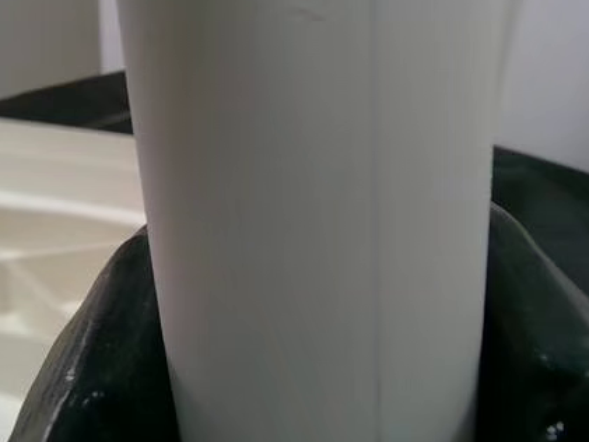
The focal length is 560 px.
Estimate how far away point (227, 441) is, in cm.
5.9
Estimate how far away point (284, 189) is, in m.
0.053
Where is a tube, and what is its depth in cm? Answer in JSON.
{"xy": [311, 122], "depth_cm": 5.2}
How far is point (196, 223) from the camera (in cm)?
5.6
